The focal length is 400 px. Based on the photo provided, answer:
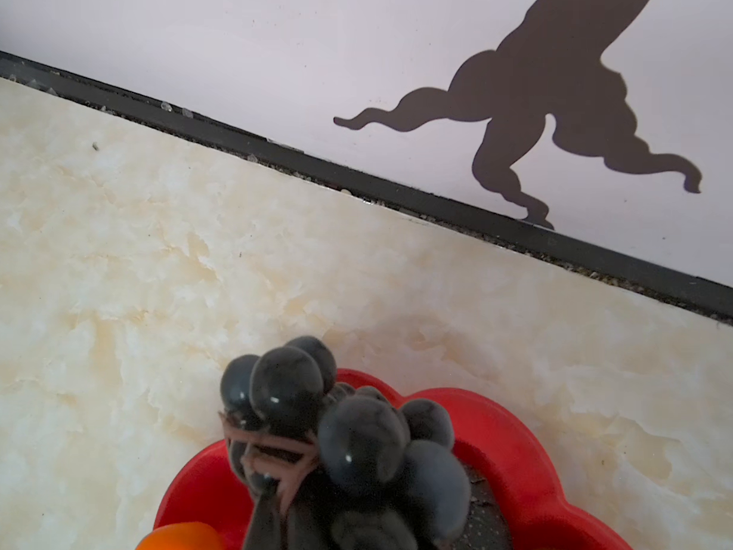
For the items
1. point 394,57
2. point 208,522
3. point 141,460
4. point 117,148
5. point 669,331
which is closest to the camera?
point 208,522

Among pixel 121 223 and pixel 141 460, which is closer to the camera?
pixel 141 460

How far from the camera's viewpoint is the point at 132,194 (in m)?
0.329

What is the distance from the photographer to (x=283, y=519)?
8.2 centimetres

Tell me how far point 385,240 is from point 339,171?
8.3 centimetres

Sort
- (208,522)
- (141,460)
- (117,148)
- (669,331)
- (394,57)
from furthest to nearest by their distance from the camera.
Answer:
(117,148)
(669,331)
(394,57)
(141,460)
(208,522)

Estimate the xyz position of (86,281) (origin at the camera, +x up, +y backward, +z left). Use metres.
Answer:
(-0.004, -0.292, 0.230)

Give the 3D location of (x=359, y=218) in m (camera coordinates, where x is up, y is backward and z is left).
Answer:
(0.044, -0.339, 0.009)

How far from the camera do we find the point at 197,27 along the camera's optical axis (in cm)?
31.7

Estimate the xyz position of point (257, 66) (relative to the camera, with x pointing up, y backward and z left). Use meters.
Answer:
(0.164, -0.331, 0.093)

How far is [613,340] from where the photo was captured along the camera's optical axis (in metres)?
0.315

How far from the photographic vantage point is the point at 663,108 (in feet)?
0.928

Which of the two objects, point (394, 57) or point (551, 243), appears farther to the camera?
point (551, 243)

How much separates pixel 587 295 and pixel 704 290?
95 millimetres

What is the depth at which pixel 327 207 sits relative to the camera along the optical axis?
1.119ft

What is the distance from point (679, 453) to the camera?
0.287m

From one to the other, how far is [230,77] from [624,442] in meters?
0.388

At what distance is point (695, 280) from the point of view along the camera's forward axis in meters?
0.361

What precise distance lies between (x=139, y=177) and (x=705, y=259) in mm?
456

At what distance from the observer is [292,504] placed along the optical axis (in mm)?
82

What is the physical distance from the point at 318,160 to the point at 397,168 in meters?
0.073

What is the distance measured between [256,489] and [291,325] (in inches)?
8.33

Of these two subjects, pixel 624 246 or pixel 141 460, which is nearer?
pixel 141 460
